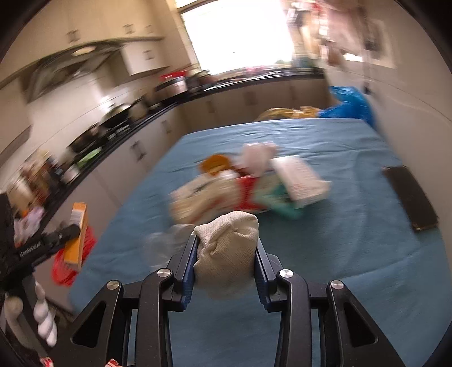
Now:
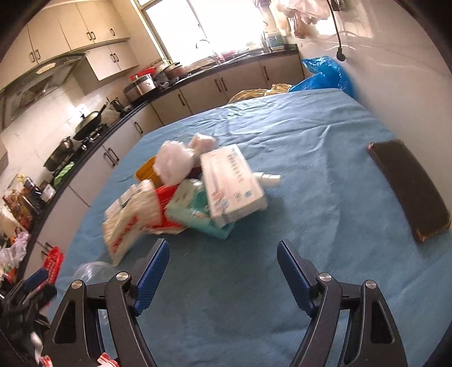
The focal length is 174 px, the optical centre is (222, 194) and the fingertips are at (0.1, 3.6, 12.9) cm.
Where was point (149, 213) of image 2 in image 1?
[232, 196]
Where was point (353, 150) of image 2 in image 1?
[373, 170]
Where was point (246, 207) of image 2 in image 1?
[317, 196]
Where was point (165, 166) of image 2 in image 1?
[254, 161]
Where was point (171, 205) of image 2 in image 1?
[256, 191]
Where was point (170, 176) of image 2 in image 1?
[258, 169]
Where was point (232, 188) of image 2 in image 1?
[307, 183]
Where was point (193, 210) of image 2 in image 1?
[275, 196]
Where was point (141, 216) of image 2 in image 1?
[226, 198]
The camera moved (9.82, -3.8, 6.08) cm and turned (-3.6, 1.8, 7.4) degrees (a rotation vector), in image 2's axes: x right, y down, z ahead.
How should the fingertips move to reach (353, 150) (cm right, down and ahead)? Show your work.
Match in image 1: (373, 170)
Lens distortion: too large to triangulate
Depth by eye ≈ 19.5 cm
Right of the camera ≈ 19.1 cm
Down from the camera ≈ -6.5 cm
Offset = (right, down, depth) - fingertips = (19.1, -6.5, 19.5) - (0.1, 3.6, 12.9) = (19.0, -10.1, 6.6) cm
Between the fingers? no
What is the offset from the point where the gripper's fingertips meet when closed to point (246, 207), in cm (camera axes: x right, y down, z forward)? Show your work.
Match in image 1: (317, 196)
Lens distortion: too large to triangulate
Depth by eye ≈ 15.1 cm
Right of the camera = (x - centre x) * depth / focal length = (246 - 222) * 15.1 / 174 = 2.1 cm
Down from the camera = (y - centre y) * depth / focal length = (207 - 194) * 15.1 / 174 = 1.1 cm
Offset = (right, down, depth) - fingertips = (2.1, 1.1, 15.1) - (0.1, 3.6, 12.9) = (2.0, -2.5, 2.2) cm
Between the fingers? no
